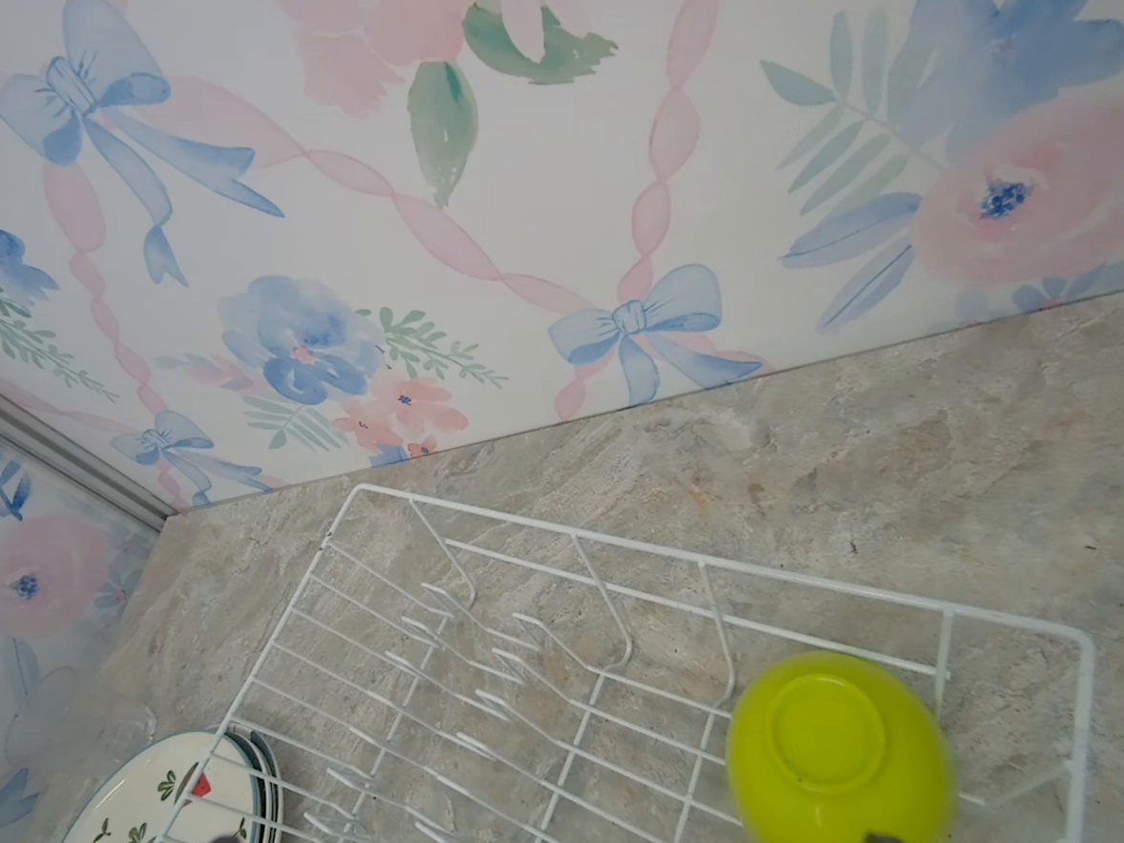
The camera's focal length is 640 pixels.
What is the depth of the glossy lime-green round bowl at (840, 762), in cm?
29.8
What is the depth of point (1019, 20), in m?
0.34
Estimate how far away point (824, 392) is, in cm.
49.2
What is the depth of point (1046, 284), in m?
0.45
